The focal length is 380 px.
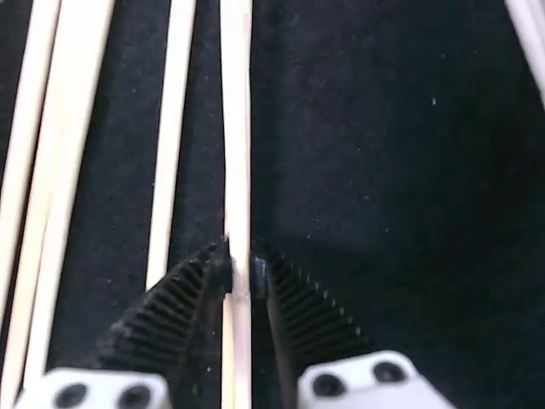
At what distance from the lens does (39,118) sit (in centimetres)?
11.1

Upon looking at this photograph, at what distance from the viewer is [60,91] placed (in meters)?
0.107

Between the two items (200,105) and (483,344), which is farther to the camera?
(483,344)

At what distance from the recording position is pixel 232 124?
0.113 m

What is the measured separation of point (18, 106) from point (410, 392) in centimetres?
12.2

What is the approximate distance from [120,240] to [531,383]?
0.165m

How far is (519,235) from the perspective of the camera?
130mm

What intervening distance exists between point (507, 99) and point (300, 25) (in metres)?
0.065

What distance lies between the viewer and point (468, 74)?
0.367 ft

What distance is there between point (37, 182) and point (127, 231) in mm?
29

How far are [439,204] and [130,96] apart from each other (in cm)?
10.0

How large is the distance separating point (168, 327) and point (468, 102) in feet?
0.343

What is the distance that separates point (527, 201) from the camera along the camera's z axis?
12.6 cm

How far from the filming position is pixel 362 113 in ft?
0.375

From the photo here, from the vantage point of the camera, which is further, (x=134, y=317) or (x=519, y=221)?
(x=519, y=221)

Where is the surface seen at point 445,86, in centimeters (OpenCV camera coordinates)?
(4.8, -3.5, 11.3)

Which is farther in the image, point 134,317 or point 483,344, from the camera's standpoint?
point 483,344

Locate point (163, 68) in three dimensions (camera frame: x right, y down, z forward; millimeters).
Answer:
(-33, -38, 107)

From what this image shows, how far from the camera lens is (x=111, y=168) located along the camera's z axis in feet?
0.380

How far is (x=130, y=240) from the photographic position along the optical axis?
123mm

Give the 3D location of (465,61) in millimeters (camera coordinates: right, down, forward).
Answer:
(53, -41, 111)
